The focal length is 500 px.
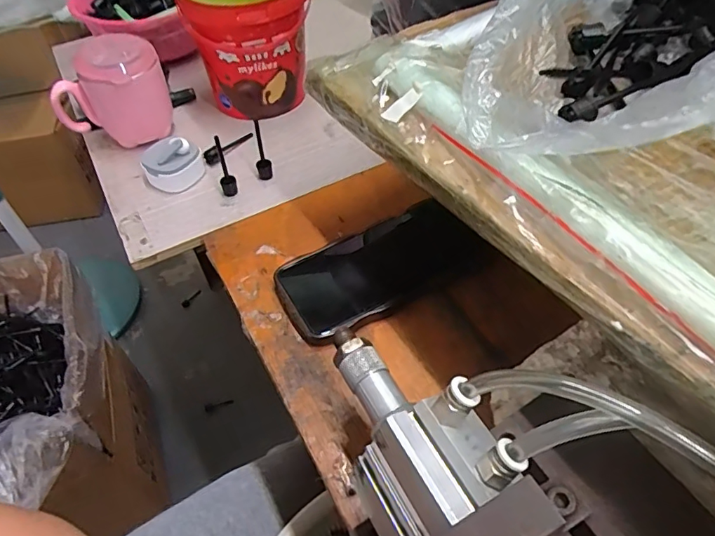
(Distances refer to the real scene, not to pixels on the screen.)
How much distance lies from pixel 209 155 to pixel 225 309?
813mm

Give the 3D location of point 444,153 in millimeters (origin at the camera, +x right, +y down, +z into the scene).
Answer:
(47, -63, 281)

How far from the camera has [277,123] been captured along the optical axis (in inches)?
22.10

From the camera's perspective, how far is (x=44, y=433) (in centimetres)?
58.9

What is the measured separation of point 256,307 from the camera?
38.8 cm

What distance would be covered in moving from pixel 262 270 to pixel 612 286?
0.271 m

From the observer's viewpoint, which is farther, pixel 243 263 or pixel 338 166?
pixel 338 166

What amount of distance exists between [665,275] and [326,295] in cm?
22.6

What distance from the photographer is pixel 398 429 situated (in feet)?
0.743

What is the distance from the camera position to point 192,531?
0.439 m

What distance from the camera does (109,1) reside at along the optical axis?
0.618 meters

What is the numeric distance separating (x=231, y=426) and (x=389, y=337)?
0.828m

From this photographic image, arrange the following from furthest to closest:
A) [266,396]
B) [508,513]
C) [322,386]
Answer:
[266,396], [322,386], [508,513]

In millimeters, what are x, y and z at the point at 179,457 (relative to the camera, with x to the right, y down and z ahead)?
(-378, 400, 1041)

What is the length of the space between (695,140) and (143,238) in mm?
406

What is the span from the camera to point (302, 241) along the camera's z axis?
0.440m

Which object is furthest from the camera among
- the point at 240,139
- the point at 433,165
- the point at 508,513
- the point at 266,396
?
the point at 266,396

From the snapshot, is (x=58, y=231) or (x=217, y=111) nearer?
(x=217, y=111)

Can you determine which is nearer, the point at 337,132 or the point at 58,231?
the point at 337,132

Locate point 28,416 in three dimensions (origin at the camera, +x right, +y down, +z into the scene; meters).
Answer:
(-0.420, 0.189, 0.614)

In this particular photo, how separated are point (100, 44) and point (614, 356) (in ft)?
1.738

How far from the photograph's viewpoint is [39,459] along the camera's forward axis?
1.891 feet

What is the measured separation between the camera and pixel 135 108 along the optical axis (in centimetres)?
50.8
